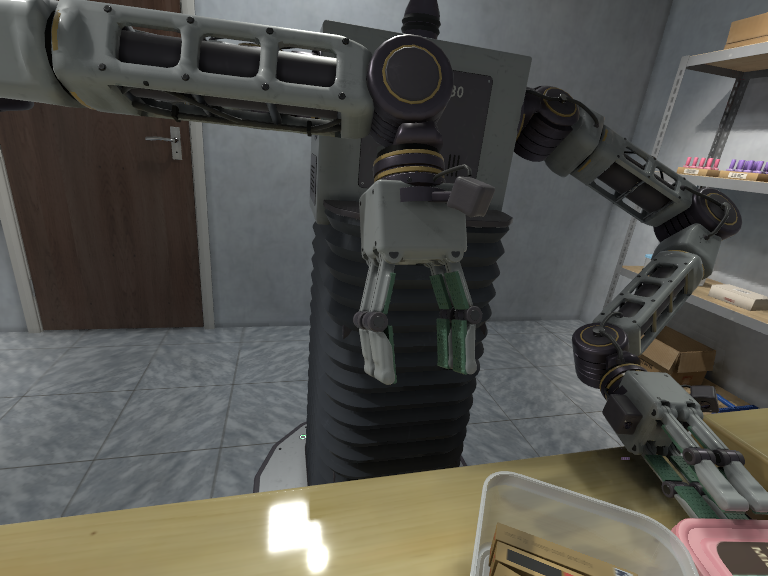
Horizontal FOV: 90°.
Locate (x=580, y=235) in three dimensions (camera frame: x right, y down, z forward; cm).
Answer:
(134.7, -36.0, 265.9)

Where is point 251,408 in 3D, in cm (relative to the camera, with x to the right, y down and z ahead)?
(-56.0, 50.9, 164.0)

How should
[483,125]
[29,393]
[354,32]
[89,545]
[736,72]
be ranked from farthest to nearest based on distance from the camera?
[736,72]
[29,393]
[483,125]
[354,32]
[89,545]

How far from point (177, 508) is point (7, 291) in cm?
233.8

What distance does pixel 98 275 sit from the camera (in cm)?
202.1

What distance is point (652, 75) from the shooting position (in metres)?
2.355

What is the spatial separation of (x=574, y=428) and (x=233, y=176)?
2.039 meters

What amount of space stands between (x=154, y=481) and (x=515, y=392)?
1561mm

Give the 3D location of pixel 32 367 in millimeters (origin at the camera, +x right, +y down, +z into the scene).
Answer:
(-1595, 361, 1761)

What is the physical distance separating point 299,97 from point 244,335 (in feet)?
6.862

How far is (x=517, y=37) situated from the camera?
2.101 metres

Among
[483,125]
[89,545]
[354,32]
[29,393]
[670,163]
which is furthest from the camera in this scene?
[670,163]

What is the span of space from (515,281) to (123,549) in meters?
2.612

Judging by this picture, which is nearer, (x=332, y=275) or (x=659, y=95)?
(x=332, y=275)

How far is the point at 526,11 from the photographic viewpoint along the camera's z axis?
81.30 inches

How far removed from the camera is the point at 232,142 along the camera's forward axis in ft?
6.411

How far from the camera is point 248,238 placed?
7.020ft

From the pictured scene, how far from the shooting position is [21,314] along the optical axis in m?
2.004

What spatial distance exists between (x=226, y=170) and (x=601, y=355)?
196.1 cm

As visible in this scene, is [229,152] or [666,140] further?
[666,140]

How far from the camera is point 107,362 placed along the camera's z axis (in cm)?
185.1

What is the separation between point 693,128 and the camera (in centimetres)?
212.0

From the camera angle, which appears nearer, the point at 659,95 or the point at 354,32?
the point at 354,32
